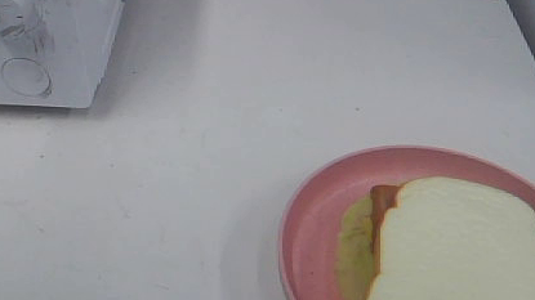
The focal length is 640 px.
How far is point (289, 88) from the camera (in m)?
0.574
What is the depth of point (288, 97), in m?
0.566
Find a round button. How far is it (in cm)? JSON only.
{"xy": [27, 79], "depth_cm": 50.0}
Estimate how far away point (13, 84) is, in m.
0.504
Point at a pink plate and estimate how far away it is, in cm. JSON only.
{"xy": [316, 207], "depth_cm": 45.7}
